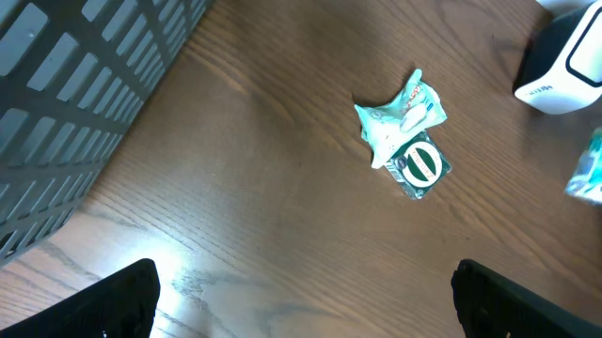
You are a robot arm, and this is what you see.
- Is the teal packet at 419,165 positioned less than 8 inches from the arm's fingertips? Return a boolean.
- false
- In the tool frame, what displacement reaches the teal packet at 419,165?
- 5.6 inches to the right, 3.5 inches down, 10.6 inches forward
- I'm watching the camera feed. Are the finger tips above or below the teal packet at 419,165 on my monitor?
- below
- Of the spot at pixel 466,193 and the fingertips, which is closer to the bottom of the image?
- the fingertips
